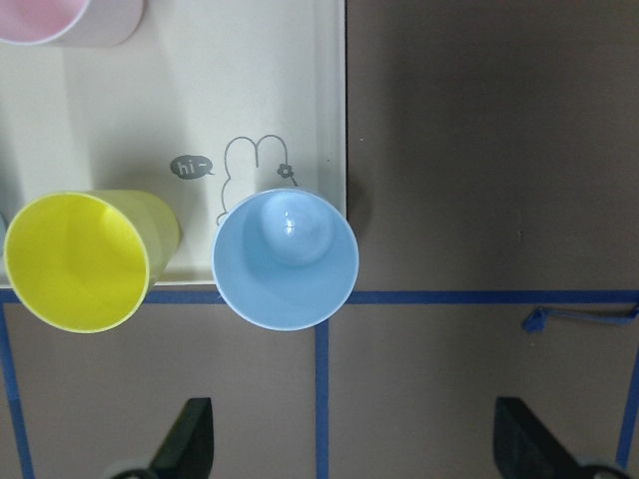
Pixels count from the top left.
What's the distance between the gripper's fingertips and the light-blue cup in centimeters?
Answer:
around 17.1 cm
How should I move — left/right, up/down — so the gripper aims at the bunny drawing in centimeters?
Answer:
5.9 cm left, 8.8 cm up
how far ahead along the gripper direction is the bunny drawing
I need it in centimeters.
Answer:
around 16.2 cm
